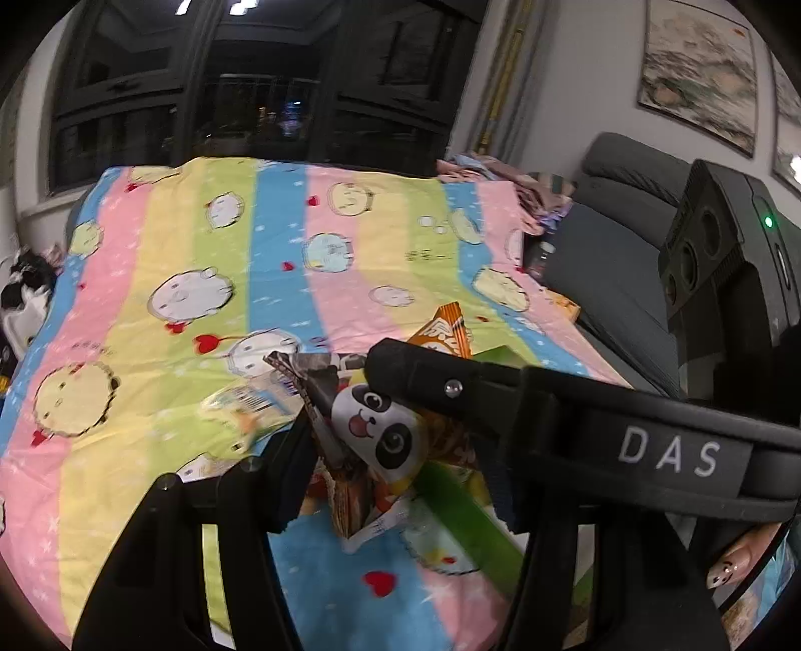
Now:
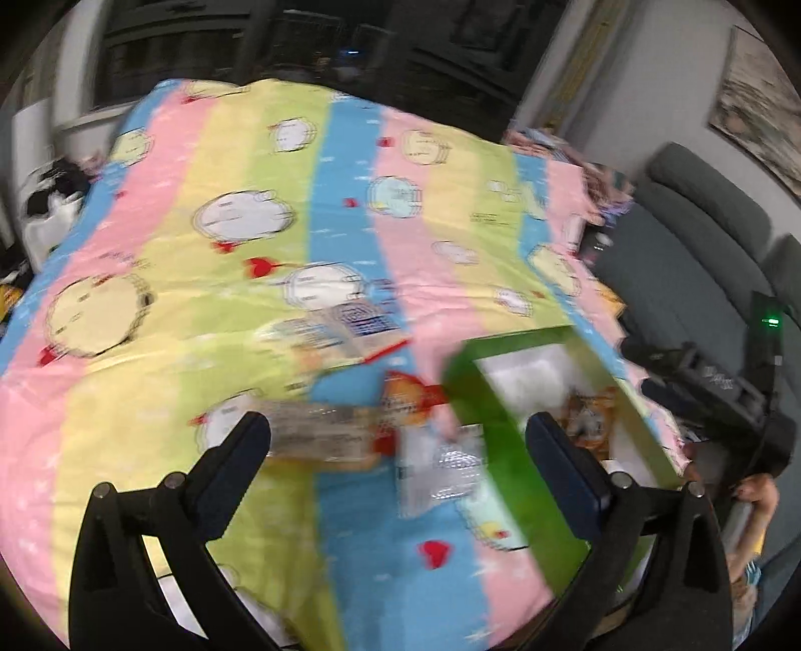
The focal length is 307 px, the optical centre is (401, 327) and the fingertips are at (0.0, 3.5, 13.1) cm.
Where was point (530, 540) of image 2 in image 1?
[480, 562]
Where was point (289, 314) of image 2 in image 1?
[233, 383]
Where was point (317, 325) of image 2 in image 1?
[257, 390]
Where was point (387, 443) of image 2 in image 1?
[321, 486]
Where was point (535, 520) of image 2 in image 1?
[483, 543]
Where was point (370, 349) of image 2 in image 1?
[302, 406]
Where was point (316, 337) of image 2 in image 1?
[254, 401]
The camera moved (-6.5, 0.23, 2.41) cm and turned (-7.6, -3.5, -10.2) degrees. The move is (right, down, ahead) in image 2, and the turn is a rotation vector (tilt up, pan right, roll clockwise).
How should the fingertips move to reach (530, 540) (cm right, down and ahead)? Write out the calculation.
In image 1: (480, 562)
Lens distortion: too large to triangulate
Estimated depth ≈ 20.2 cm
Right of the camera ≈ 11.3 cm
Down from the camera ≈ 18.5 cm
Offset = (right, down, depth) - fingertips = (11.3, 18.5, 20.2) - (0.0, 3.5, 13.1) = (11.3, 15.0, 7.1) cm
If I closed now, would that point be between the fingertips? no
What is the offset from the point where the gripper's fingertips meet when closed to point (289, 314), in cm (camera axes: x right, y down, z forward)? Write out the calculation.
In image 1: (233, 383)
Lens distortion: too large to triangulate
Estimated depth ≈ 31.9 cm
Right of the camera ≈ -12.2 cm
Down from the camera ≈ -1.4 cm
Offset = (right, down, depth) - fingertips = (-12.2, -1.4, 31.9) - (0.0, 3.5, 13.1) = (-12.2, -4.9, 18.8) cm
If I closed now, would that point be between the fingertips? no
